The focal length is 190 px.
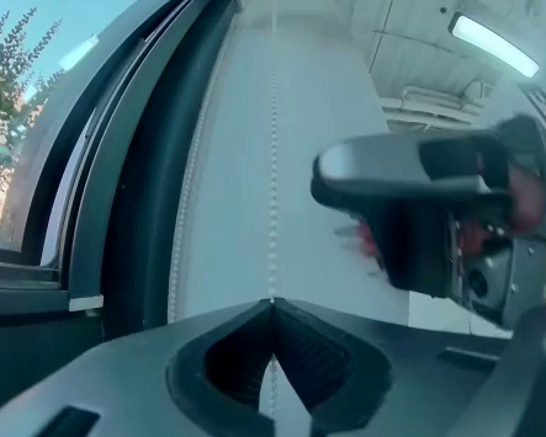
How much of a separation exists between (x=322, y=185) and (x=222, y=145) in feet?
0.453

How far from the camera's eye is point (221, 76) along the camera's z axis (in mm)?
224

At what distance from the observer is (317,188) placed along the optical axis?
0.103 meters

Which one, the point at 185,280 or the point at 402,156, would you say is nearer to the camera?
the point at 402,156

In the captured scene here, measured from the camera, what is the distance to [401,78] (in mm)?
1342

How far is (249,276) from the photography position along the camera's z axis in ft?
0.509

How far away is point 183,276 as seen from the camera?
0.525 feet

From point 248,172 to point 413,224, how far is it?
0.142m

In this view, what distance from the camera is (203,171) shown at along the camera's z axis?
0.599 feet

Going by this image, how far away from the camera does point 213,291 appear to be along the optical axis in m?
0.155

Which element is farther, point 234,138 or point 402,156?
point 234,138

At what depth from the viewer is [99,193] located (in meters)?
0.115

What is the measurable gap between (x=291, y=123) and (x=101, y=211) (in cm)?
20.2

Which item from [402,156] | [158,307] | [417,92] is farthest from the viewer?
[417,92]

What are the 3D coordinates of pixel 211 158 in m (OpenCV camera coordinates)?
(-0.066, -0.065, 0.187)

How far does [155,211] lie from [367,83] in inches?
11.37

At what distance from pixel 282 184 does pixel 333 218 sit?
0.180 feet

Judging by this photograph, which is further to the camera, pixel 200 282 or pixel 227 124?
pixel 227 124

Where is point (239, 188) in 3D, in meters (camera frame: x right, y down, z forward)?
(-0.031, -0.028, 0.173)

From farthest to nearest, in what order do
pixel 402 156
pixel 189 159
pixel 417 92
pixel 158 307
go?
pixel 417 92 > pixel 189 159 > pixel 158 307 > pixel 402 156

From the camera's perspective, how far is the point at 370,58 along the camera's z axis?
1.231m

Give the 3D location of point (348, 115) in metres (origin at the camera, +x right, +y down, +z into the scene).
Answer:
(0.086, -0.116, 0.185)
